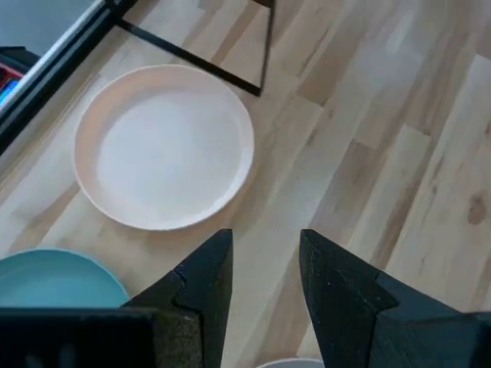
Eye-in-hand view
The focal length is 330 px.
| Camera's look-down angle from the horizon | 71 deg |
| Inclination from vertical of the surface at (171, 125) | 90 deg |
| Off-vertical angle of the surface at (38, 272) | 69 deg |
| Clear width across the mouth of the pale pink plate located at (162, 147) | 18 centimeters |
